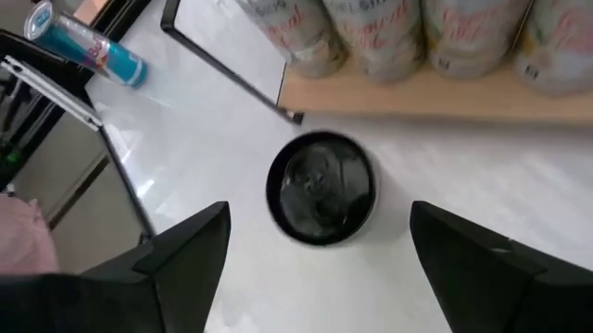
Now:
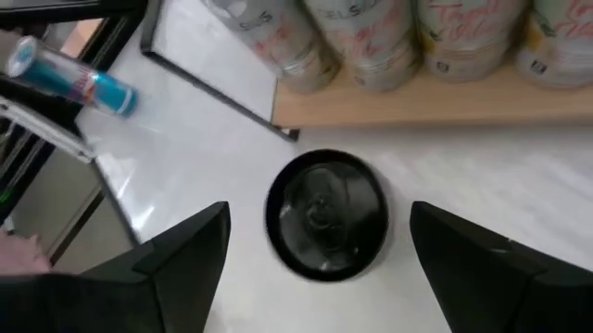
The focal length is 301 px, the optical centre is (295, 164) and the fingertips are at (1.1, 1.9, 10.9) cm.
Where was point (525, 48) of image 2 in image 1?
[521, 53]
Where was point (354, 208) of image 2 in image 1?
[347, 186]
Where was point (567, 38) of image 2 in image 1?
[557, 47]
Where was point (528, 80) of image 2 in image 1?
[523, 83]
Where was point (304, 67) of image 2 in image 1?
[313, 53]
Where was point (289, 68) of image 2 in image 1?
[299, 54]
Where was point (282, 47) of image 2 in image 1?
[293, 33]
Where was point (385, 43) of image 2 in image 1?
[392, 37]
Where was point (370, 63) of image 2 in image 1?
[376, 55]
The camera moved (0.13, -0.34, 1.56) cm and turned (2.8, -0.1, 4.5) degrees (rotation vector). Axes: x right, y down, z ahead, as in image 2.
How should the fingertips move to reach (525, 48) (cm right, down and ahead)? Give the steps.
In image 1: (521, 53)
Lens distortion: small, but the parallax is too slight for a reliable depth
Depth by eye: about 18.2 cm
Right of the camera: about 14.1 cm
Down from the camera: about -7.1 cm
From the fingertips = (right, down, depth) - fingertips = (14.1, -7.1, 18.2) - (1.1, 1.9, 10.9) = (13.0, -9.0, 7.3) cm
Between the fingers? no
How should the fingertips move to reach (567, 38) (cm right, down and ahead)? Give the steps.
In image 1: (557, 47)
Lens distortion: small
Corrected for the turn = (557, 47) rotated by (-2.8, 0.1, -4.5) degrees = (544, 44)
Parallax in x = 544 - 567 = -23 px
Pixels from centre = 544 - 295 = 249 px
Depth = (focal length * move right - pixels from centre * move ahead) / parallax = (301 * 0.13 - 249 * 1.56) / (-23) = (39.13 - 388.44) / (-23) = -349.31 / (-23) = 15.2 cm
Right of the camera: about 13.9 cm
Down from the camera: about -6.5 cm
From the fingertips = (right, down, depth) - fingertips = (13.9, -6.5, 15.2) - (1.1, 1.9, 10.9) = (12.8, -8.4, 4.3) cm
Between the fingers? no
